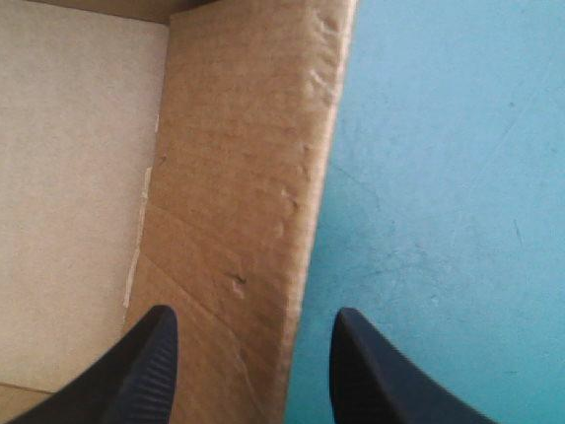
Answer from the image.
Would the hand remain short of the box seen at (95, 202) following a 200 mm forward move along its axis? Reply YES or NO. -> NO
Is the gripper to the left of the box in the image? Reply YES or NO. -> NO
